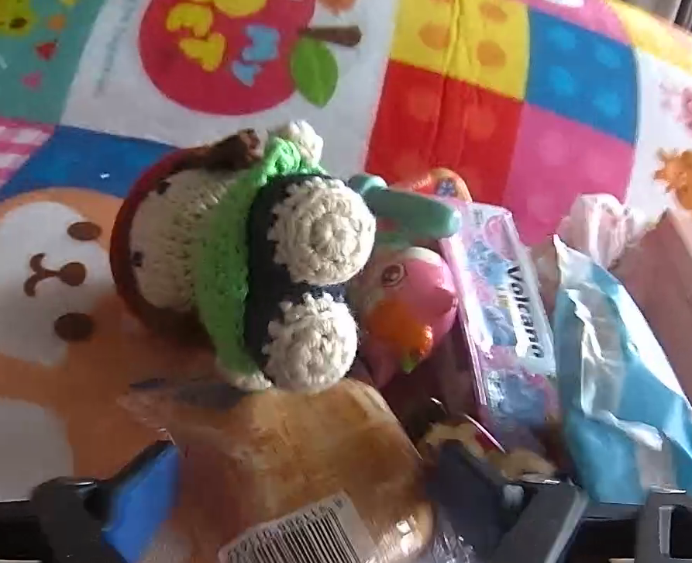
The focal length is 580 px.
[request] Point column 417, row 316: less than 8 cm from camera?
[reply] nope
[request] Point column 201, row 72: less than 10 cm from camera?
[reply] nope
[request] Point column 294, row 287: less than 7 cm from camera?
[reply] nope
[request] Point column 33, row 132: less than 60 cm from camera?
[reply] yep
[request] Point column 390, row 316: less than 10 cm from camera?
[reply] nope
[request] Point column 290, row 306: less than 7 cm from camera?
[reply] nope
